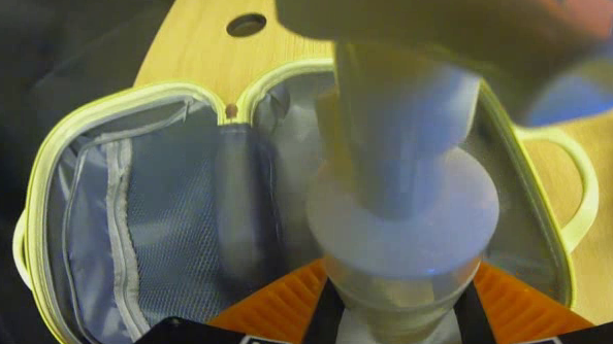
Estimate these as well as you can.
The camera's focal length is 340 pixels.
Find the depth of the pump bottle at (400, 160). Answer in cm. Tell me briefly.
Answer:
The depth of the pump bottle at (400, 160) is 6.8 cm.
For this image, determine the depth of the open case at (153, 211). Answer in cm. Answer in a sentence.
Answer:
The open case at (153, 211) appears at a camera distance of 27.9 cm.
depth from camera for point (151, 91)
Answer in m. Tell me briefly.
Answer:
From the lens, point (151, 91) is about 0.317 m away.
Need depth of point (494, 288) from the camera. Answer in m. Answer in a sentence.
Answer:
Seen from the camera, point (494, 288) lies at a depth of 0.104 m.
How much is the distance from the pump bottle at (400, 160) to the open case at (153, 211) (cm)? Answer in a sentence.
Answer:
The open case at (153, 211) lies at a distance from the pump bottle at (400, 160) of about 27.0 cm.
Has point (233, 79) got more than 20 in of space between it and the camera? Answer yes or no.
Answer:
no
